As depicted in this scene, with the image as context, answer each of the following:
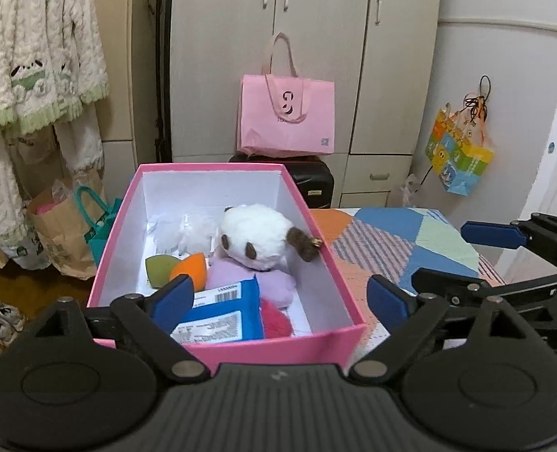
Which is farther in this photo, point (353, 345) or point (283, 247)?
point (283, 247)

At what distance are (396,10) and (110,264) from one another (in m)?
1.236

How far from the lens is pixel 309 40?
0.936m

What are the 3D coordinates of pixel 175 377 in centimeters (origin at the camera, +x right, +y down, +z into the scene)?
(-2.1, 3.2, 5.7)

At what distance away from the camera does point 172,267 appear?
1.079ft

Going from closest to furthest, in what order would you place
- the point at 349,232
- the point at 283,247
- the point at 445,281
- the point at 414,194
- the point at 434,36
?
the point at 445,281 → the point at 283,247 → the point at 349,232 → the point at 434,36 → the point at 414,194

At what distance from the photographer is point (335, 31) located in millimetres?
933

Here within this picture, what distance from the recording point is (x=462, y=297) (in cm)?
14.3

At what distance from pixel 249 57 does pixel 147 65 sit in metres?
0.459

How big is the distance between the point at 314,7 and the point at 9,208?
1149 millimetres

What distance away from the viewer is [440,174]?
0.987 m

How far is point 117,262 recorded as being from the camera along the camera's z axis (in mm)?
272

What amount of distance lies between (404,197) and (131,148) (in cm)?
117.4

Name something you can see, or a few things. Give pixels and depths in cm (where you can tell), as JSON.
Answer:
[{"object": "orange sponge", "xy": [190, 268]}, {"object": "wardrobe", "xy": [316, 32], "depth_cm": 92.5}, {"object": "black suitcase", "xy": [316, 178], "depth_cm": 100.1}, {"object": "pink tote bag", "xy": [288, 116], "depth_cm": 96.3}, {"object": "lilac plush", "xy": [240, 278]}, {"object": "pink box", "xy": [207, 347], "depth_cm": 18.4}]

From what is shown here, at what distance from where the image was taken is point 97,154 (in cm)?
104.5

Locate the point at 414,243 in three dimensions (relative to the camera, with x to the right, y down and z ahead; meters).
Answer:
(0.228, 0.031, 0.491)

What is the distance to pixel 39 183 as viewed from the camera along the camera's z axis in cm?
103.8

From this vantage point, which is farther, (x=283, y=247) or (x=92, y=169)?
(x=92, y=169)
